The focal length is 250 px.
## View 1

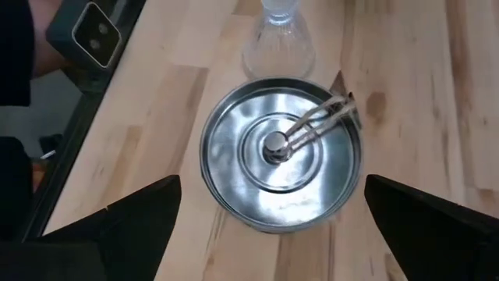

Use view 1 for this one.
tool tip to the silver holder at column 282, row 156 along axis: 14 millimeters.
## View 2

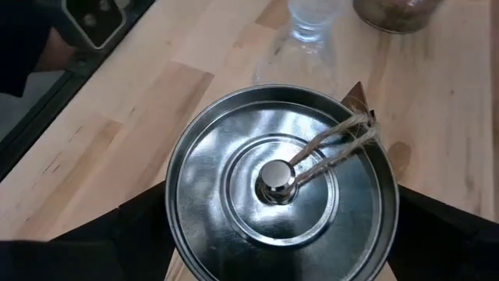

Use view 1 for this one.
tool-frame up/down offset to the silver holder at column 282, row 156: 7 millimeters up.
